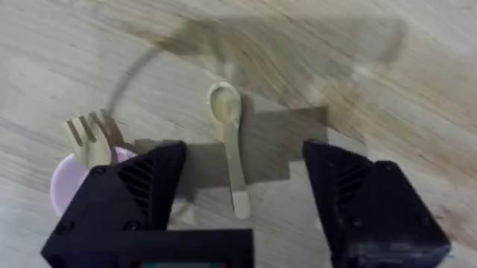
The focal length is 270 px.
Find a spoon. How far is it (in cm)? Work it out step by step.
Position in the image: (229, 141)
Edges: (222, 82), (239, 218)
Span in the image = sqrt((239 - 222)^2 + (218 - 82)^2) = 137 px
Real span: about 11.0 cm
Depth = focal length * real span / span in the image = 270 * 11.0 / 137 = 21.7 cm
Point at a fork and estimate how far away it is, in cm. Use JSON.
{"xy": [94, 138], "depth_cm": 18.3}
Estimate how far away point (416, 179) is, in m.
0.232
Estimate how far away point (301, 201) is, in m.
0.228
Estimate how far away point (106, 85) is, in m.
0.191
